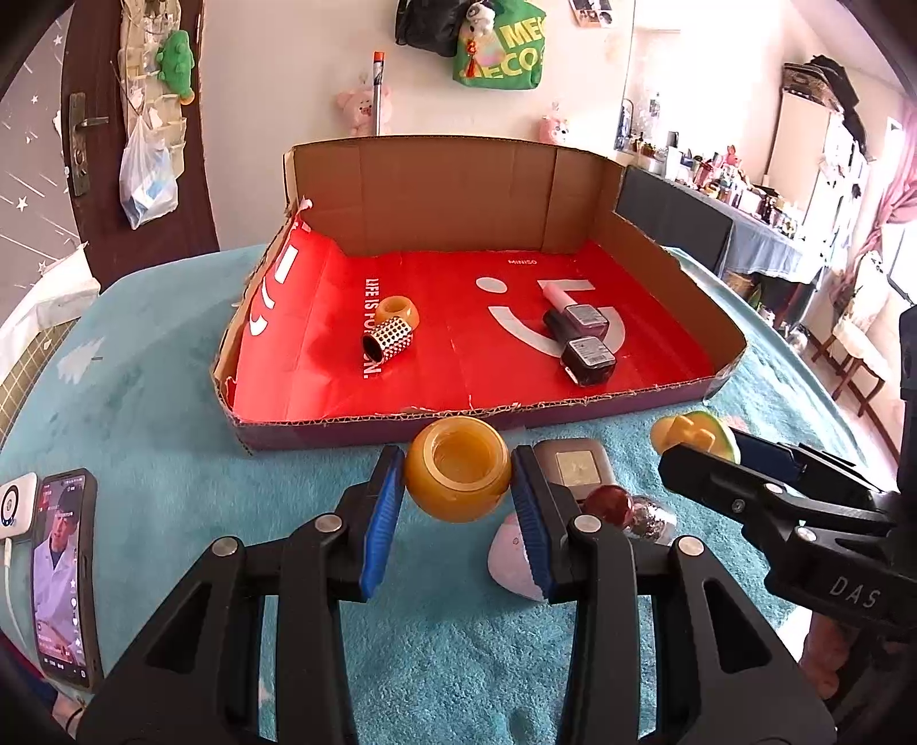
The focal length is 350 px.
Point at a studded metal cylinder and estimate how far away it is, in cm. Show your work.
Location: (390, 337)
Endpoints: (365, 353), (410, 325)
Span in pixels = √((410 - 365)² + (353 - 325)²) = 53 px
True span ≈ 3.8 cm
Distance from the camera = focal length · true span / span in pixels = 350 · 3.8 / 53 = 25.1 cm
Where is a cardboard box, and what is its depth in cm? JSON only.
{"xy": [383, 195], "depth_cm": 34.0}
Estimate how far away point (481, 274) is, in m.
0.365
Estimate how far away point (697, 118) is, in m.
1.183
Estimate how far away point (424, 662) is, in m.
0.117
